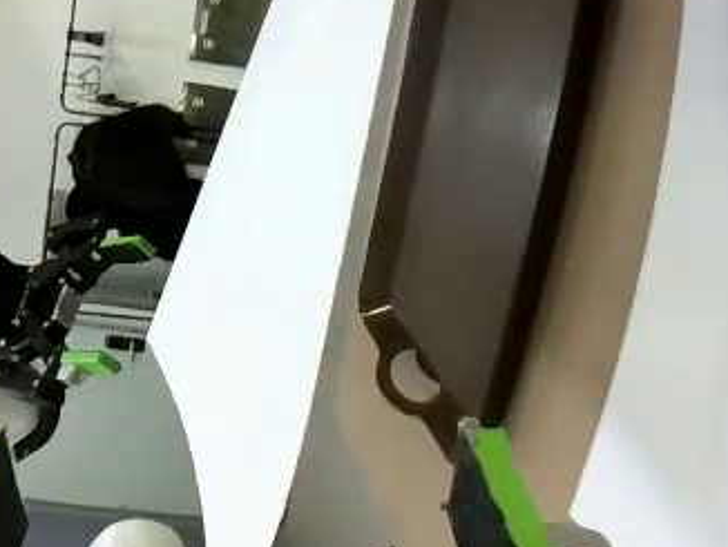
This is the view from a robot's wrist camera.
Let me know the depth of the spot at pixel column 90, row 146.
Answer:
I'd say 396.8 centimetres.
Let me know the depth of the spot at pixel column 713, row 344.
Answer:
I'd say 34.7 centimetres.
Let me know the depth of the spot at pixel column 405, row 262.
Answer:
I'd say 73.7 centimetres.
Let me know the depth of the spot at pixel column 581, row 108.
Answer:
I'd say 46.4 centimetres.
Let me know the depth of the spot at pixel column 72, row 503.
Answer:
I'd say 476.9 centimetres.
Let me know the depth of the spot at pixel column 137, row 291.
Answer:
I'd say 451.5 centimetres.
